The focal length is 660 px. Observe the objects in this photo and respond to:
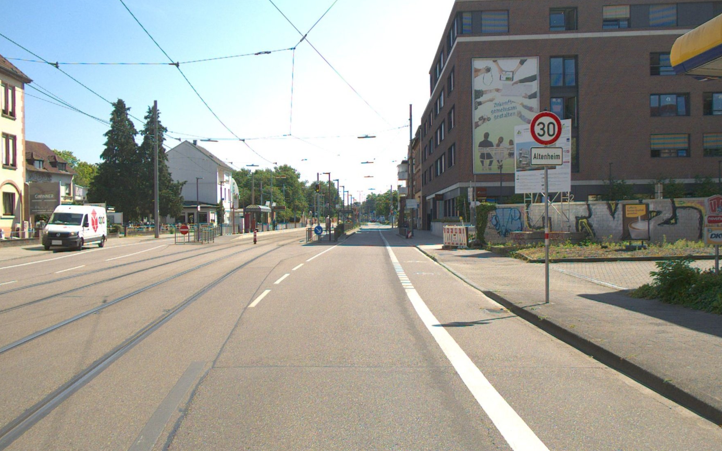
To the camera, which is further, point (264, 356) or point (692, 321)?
point (692, 321)

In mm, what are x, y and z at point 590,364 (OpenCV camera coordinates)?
(2545, 1471, 7254)

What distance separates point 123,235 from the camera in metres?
61.0

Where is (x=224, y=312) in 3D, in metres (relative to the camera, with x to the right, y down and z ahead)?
(-2.35, 1.42, 11.42)

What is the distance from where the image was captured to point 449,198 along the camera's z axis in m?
58.8

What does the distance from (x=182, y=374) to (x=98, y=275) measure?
14.3 metres

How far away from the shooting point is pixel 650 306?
1109 cm

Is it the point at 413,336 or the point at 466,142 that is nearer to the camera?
the point at 413,336

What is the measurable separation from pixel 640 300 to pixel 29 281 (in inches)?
612

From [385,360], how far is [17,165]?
155ft

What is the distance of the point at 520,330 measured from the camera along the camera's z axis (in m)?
9.62

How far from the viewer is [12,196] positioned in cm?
4714

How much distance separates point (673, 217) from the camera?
2578 centimetres

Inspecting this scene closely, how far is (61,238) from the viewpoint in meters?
38.1

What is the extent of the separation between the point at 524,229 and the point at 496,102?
20.4m

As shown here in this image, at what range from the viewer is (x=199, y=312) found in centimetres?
1139

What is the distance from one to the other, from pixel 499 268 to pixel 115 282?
1144cm

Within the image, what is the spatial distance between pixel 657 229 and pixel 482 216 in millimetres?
9373

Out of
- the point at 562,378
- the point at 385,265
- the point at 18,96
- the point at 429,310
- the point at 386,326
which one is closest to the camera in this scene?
the point at 562,378

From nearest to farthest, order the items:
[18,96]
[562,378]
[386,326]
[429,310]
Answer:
1. [562,378]
2. [386,326]
3. [429,310]
4. [18,96]

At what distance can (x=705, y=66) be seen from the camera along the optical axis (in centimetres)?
1618

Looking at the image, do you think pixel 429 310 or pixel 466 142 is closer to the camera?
pixel 429 310

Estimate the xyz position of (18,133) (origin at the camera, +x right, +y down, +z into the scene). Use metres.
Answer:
(-24.37, -6.24, 47.41)
